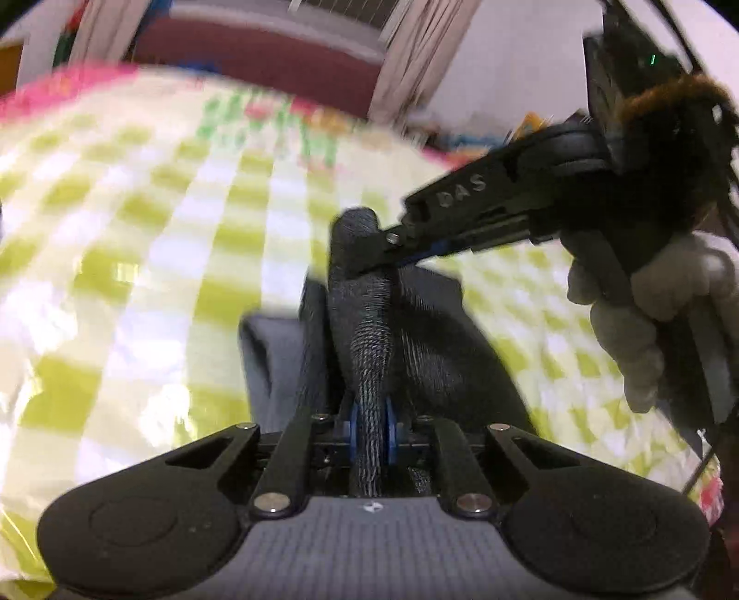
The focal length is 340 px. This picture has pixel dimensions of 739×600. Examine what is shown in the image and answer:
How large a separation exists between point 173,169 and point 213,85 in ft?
2.459

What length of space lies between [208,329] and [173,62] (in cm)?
204.3

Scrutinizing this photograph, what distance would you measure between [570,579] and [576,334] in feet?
2.128

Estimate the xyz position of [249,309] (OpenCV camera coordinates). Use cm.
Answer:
(-10.1, -0.9, 27.3)

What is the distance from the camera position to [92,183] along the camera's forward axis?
268 millimetres

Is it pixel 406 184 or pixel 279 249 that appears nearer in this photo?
pixel 279 249

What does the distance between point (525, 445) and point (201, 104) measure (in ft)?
2.986

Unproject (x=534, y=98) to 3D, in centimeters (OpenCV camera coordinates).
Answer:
(105.8, -144.5, 172.4)

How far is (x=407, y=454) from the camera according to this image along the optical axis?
0.098 meters

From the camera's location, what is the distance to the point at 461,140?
1.558 metres

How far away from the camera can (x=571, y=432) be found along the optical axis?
35.7cm

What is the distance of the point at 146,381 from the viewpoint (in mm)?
186

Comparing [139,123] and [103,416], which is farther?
[139,123]

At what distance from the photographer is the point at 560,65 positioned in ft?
4.946

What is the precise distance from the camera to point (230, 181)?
16.74 inches

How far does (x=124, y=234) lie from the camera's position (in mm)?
247

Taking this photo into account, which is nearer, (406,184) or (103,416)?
(103,416)

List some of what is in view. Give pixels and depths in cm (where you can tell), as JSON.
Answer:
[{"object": "green-and-white checked bed cover", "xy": [139, 277], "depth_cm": 22.8}, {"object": "dark grey checked pants", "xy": [430, 333]}]
